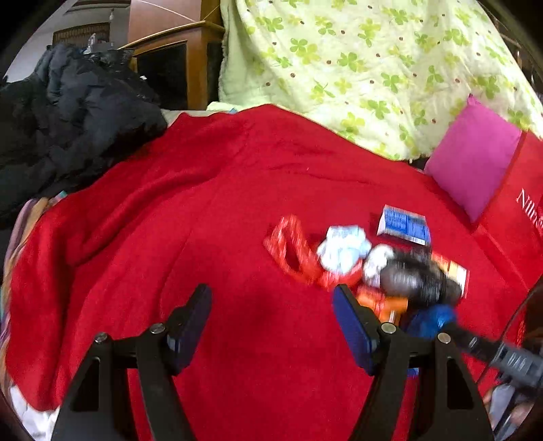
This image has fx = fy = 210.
| far object point (211, 324) vs the red blanket @ (237, 210) | red blanket @ (237, 210) |
| deeper of point (178, 400) and point (147, 318) | point (147, 318) |
| estimated depth of point (329, 359) (centimeters) | 18.8 |
| farther item, point (240, 224) vs point (295, 135) | point (295, 135) |
| point (267, 183) z distance from camera (centimeters) | 40.8 |
